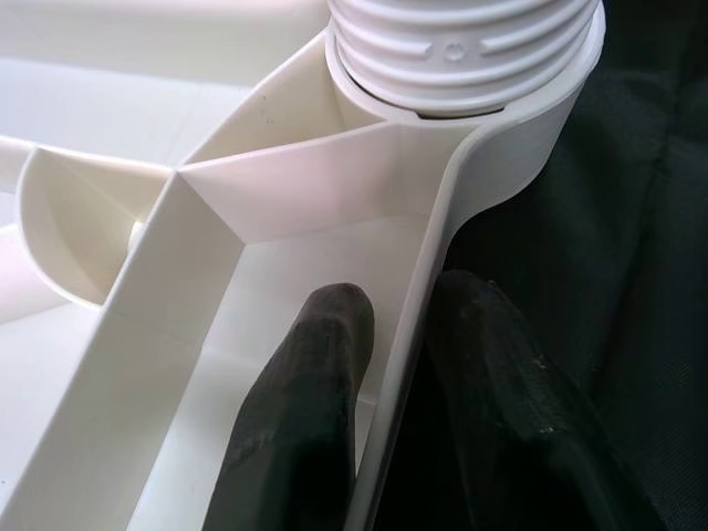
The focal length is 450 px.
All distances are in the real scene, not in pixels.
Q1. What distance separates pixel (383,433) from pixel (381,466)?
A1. 0.6 cm

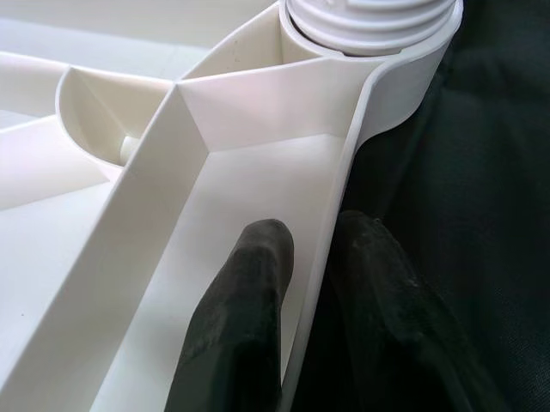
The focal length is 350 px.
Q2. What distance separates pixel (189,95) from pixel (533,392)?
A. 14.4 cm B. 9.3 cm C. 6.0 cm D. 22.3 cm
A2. A.

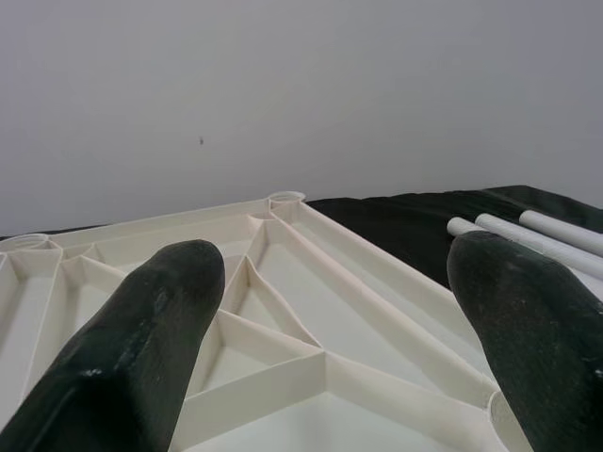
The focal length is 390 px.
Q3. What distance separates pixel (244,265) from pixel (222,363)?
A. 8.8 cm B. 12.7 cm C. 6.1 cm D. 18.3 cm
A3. B.

